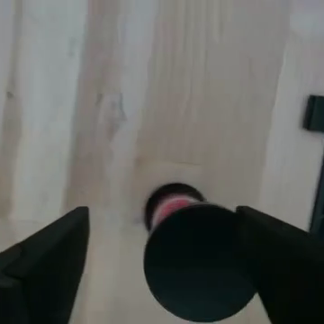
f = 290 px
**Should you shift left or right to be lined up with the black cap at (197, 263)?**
right

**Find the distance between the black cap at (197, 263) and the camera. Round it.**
11 cm

